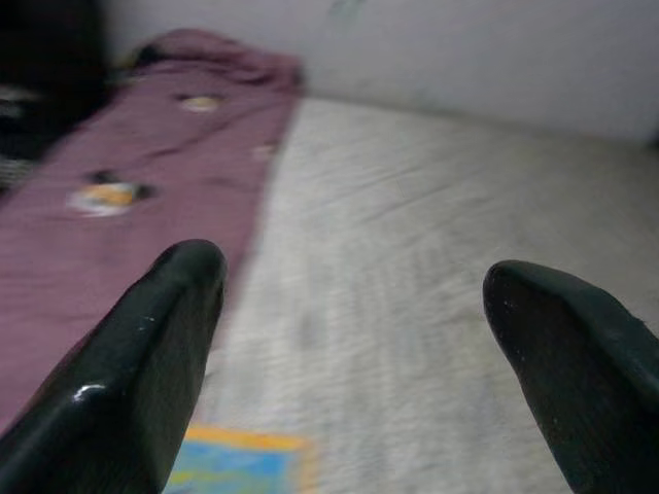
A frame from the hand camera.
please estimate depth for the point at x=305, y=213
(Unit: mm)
800 millimetres.

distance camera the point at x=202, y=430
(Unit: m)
0.425 metres.

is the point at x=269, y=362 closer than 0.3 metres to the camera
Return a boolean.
False

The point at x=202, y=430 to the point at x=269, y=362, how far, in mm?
117 millimetres.

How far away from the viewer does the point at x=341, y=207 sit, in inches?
32.9 inches.

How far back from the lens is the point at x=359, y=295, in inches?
25.2 inches.

